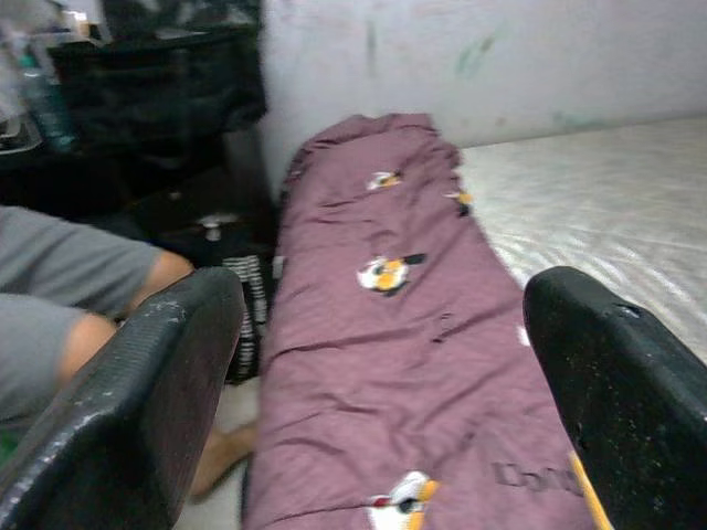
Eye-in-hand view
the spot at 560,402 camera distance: 87 mm
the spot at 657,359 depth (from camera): 62 mm
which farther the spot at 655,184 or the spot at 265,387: the spot at 655,184
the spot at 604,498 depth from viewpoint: 72 mm
